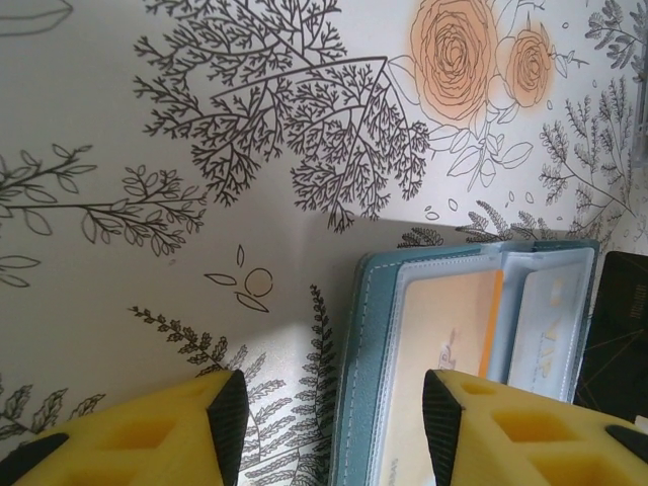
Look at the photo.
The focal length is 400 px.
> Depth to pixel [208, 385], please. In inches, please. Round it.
3 inches
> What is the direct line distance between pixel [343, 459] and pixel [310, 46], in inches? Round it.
4 inches
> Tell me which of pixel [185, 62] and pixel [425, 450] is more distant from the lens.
pixel [425, 450]
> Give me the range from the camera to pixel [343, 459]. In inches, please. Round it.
4 inches
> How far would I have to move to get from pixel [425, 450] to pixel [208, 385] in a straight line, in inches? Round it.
3 inches
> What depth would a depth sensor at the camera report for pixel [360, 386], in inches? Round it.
4 inches
